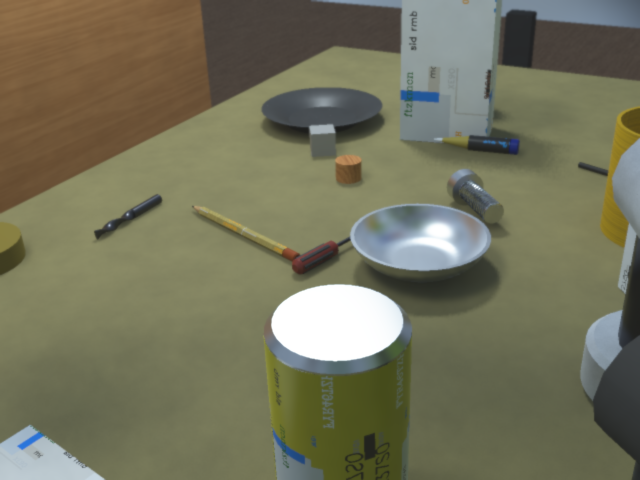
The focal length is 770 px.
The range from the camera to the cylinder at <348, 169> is 29.6 inches.
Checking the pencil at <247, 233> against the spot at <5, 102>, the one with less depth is the pencil at <247, 233>.
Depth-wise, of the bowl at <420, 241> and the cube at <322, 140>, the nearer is the bowl.
